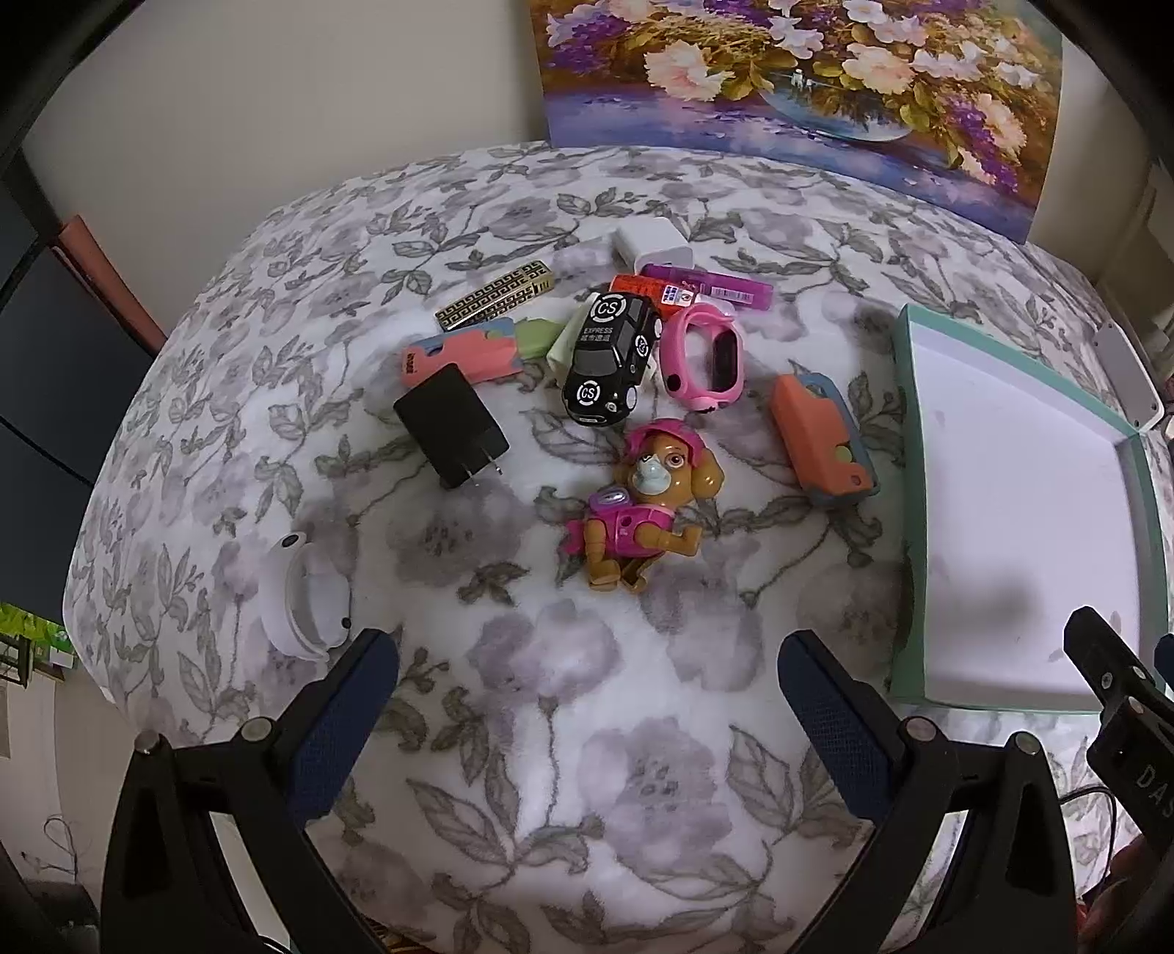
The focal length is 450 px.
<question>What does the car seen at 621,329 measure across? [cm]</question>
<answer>3.4</answer>
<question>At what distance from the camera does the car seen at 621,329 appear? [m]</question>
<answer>0.191</answer>
